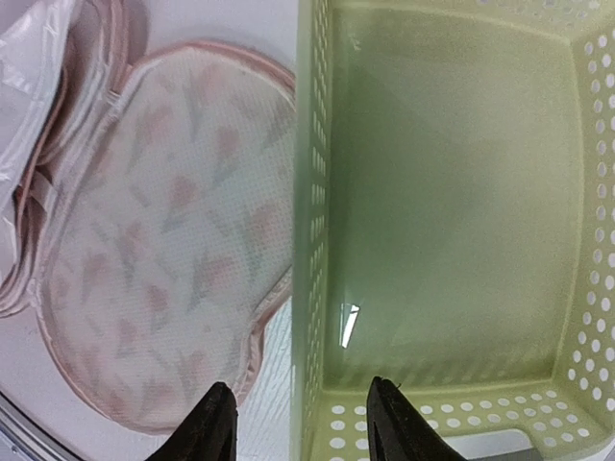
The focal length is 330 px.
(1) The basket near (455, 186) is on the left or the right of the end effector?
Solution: right
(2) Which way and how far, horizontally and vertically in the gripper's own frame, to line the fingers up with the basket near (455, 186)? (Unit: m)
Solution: 0.10 meters right, then 0.03 meters up
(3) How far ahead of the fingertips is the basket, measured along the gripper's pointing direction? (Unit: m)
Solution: 0.12 meters
